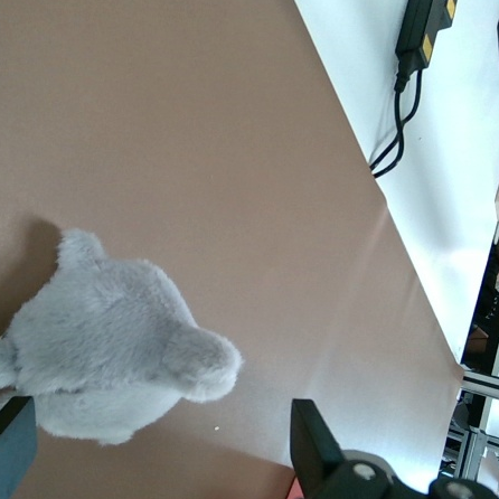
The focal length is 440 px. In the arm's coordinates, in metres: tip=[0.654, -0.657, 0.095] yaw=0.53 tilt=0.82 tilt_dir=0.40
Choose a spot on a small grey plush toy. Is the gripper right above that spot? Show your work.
Small grey plush toy: at (109, 347)
Going straight down, the gripper lands at: (101, 390)
Offset right in the picture ~ 0.006 m
Offset up in the picture ~ 0.018 m
Picture right, in the arm's axes = (cos(yaw), sin(yaw)) = (cos(0.53), sin(0.53)) = (0.863, 0.506)
Picture up, in the arm's axes = (-sin(yaw), cos(yaw)) = (-0.506, 0.863)
Move = offset right * picture right + offset up * picture up = 0.006 * (0.863, 0.506) + 0.018 * (-0.506, 0.863) = (-0.004, 0.019) m
Goal = tip + move = (0.654, -0.657) + (-0.004, 0.019) = (0.650, -0.638) m
Distance to move = sqrt((-0.004)**2 + 0.019**2) = 0.019 m
Lined up (within 0.02 m)? 0.019 < 0.02, so yes
